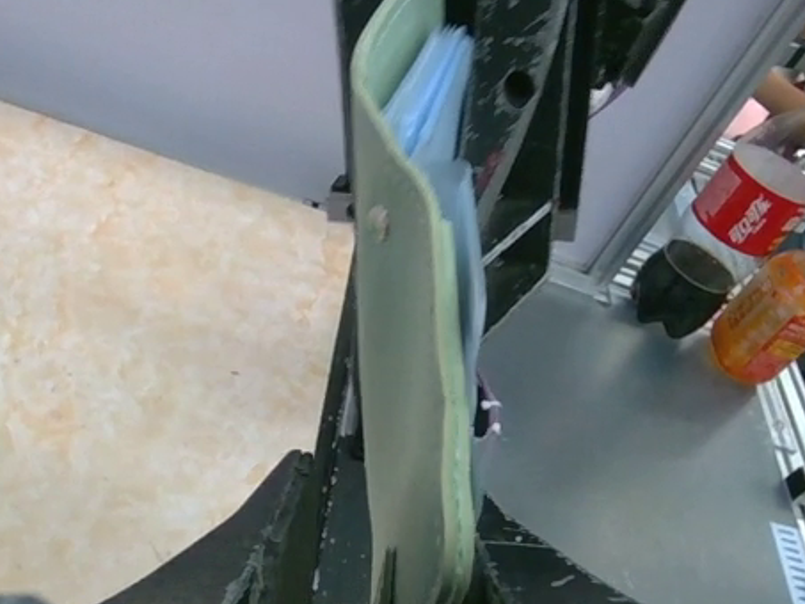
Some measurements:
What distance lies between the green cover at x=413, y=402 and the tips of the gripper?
41 millimetres

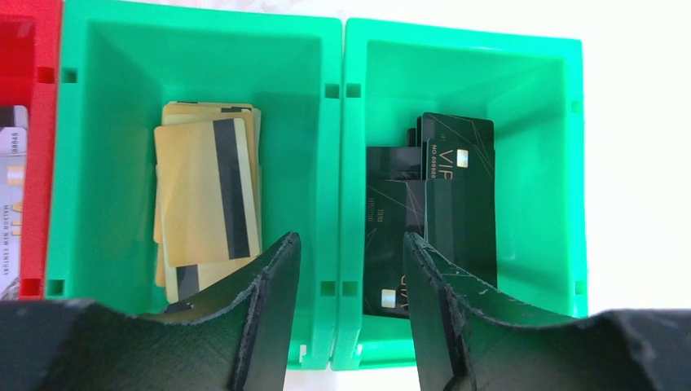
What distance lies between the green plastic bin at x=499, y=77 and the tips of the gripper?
130 millimetres

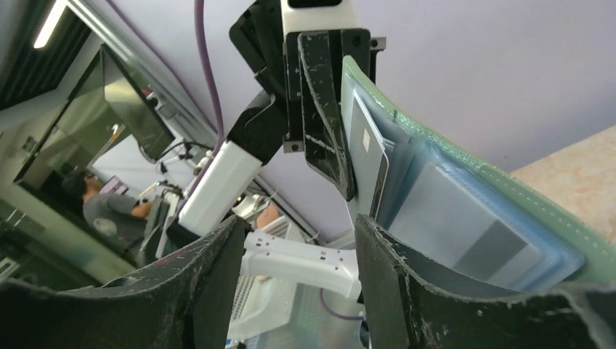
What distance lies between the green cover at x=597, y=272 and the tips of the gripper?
107 millimetres

